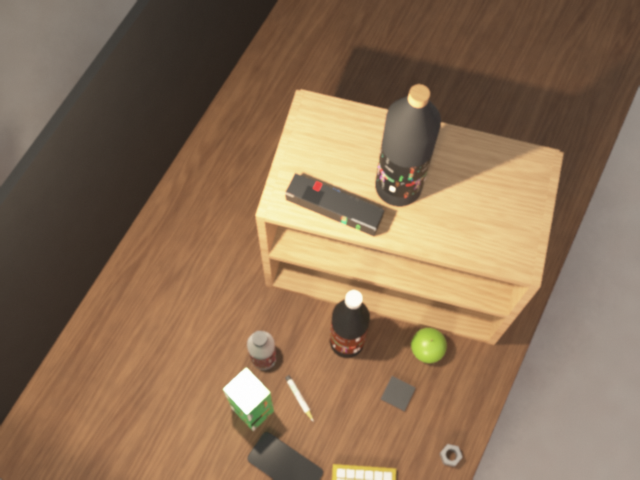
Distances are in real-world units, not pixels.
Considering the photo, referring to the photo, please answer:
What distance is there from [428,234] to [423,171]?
139mm

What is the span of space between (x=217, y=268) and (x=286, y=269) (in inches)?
6.20

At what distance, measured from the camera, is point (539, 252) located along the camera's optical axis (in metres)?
1.469

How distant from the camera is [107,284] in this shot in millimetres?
1846

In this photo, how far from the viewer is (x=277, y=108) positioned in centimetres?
202.4

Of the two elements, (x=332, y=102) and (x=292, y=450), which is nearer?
(x=332, y=102)

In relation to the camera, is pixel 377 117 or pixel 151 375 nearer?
pixel 377 117

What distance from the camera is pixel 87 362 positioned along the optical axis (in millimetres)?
1778

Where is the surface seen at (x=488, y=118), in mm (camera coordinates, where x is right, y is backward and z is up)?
(413, -2021, 298)

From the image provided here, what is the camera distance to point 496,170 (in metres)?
1.530

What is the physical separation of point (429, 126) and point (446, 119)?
2.524ft

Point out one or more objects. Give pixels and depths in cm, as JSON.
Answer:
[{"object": "phone", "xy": [282, 460], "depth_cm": 169.7}, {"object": "nut", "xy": [455, 451], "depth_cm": 170.3}]

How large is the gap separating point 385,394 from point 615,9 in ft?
3.910

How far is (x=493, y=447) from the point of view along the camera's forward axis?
2.640 m

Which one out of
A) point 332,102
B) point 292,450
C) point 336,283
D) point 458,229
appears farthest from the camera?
point 336,283

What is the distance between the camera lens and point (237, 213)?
1.916 m

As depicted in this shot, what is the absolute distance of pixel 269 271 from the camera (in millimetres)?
1750

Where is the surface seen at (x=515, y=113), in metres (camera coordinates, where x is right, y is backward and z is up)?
(0.481, -2.027, 0.311)
